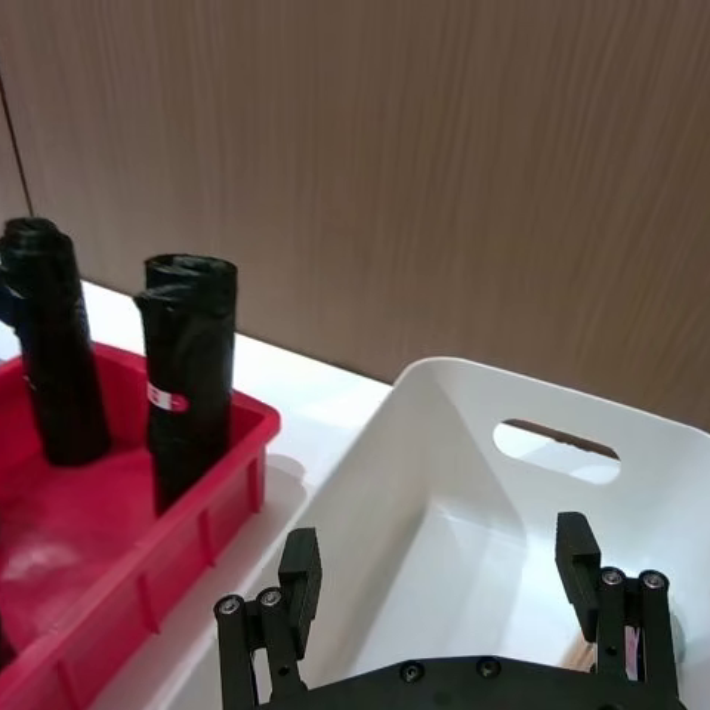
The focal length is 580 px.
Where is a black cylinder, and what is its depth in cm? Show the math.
Location: (188, 299)
Endpoints: (150, 383), (231, 383)
Apparent span = 231 − 150 = 81 px
Physical span ≈ 4.2 cm
Distance = focal length × physical span / apparent span = 580 × 4.2 / 81 = 30.1 cm
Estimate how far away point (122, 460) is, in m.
0.394
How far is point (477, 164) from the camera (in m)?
0.402
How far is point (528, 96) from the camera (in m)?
0.369
